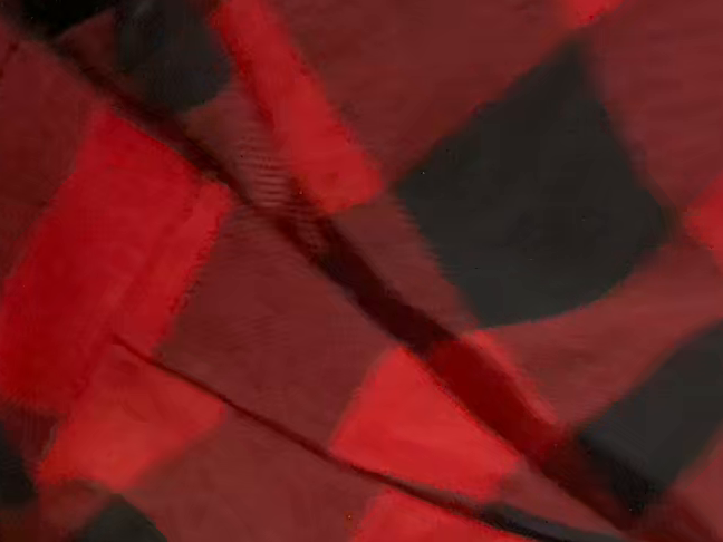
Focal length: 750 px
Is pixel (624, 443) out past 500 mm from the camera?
no
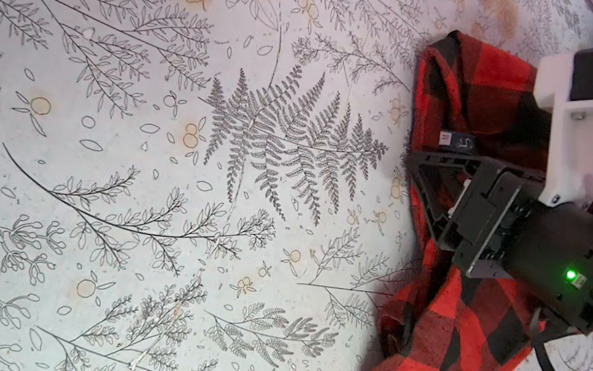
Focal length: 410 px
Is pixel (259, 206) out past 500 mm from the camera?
no
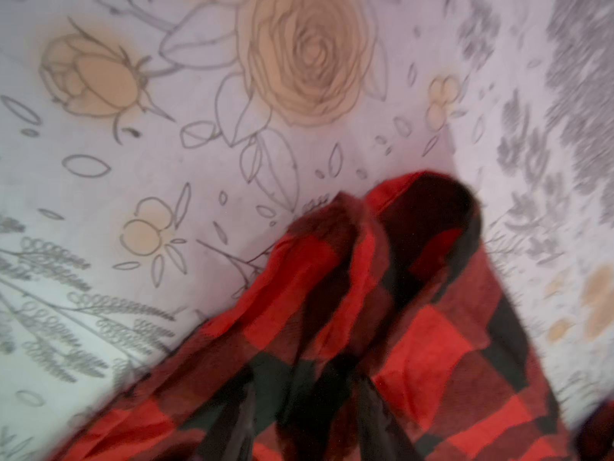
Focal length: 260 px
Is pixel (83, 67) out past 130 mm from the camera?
no
